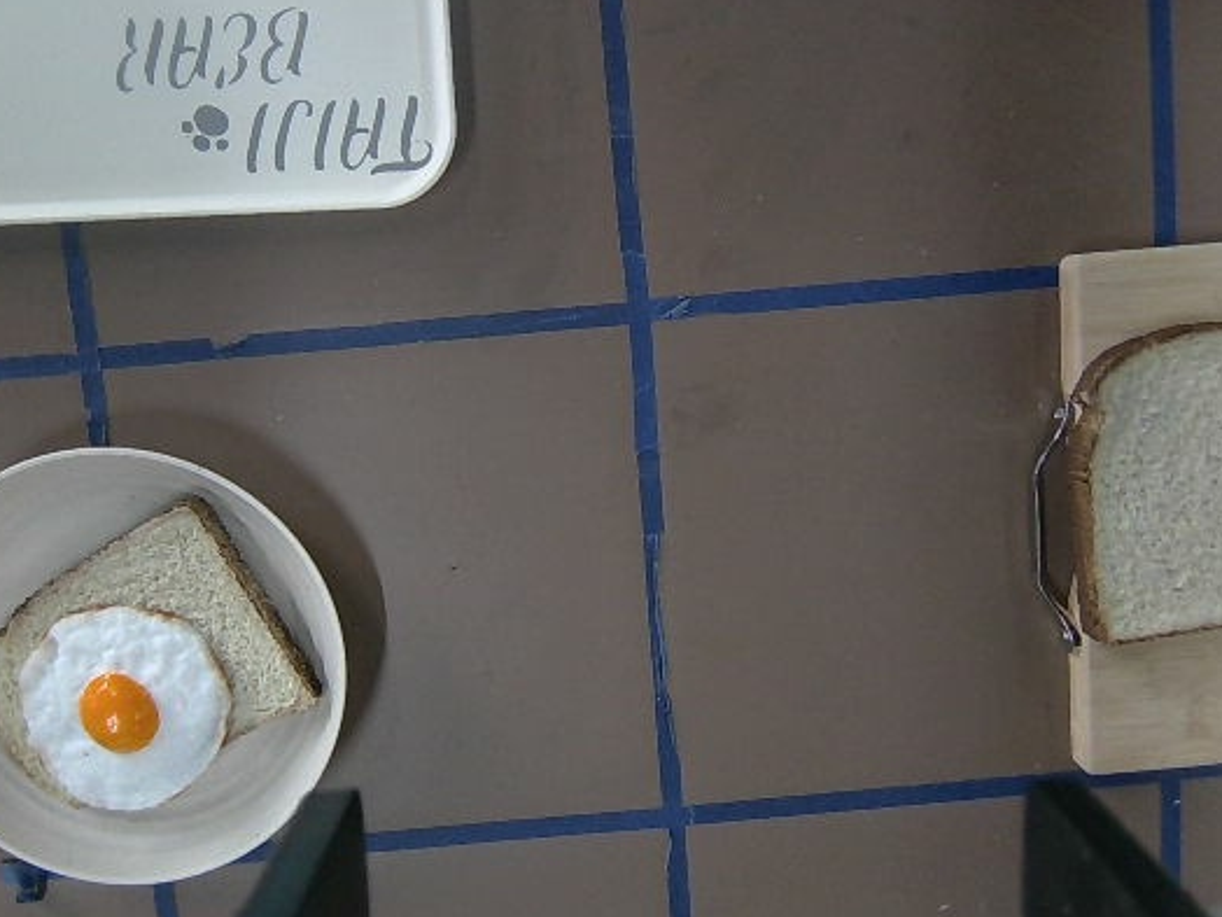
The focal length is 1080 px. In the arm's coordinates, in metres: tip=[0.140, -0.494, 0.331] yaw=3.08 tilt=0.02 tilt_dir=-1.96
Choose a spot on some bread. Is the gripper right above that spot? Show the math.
Bread: at (1195, 439)
Going straight down, the gripper lands at: (630, 495)
Gap right in the picture ≈ 0.244 m
Gap up in the picture ≈ 0.023 m
Picture right, in the arm's axes = (cos(yaw), sin(yaw)) = (cos(3.08), sin(3.08)) = (-0.998, 0.062)
Picture up, in the arm's axes = (-sin(yaw), cos(yaw)) = (-0.062, -0.998)
Move = gap right × picture right + gap up × picture up = 0.244 × (-0.998, 0.062) + 0.023 × (-0.062, -0.998) = (-0.245, -0.008) m
New position = tip + move = (0.140, -0.494) + (-0.245, -0.008) = (-0.105, -0.502) m
Distance to move = √((-0.245)² + (-0.008)²) = 0.245 m
Lined up (within 0.02 m)? 0.245 ≥ 0.02, so no
